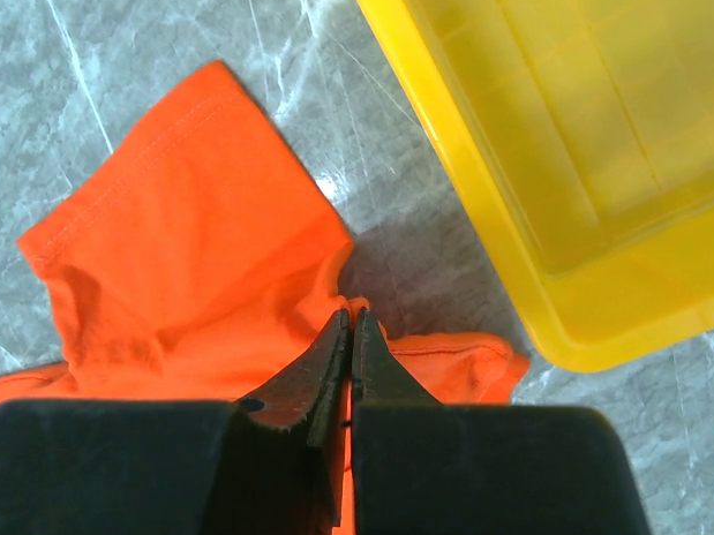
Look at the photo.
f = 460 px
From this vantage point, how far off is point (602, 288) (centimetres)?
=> about 17.7 centimetres
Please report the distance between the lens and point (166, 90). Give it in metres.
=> about 0.217 metres
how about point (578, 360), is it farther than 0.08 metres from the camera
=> yep
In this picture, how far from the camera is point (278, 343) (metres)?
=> about 0.226 metres
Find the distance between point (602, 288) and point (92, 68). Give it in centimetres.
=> about 25.3 centimetres
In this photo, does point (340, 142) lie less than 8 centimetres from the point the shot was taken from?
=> nope
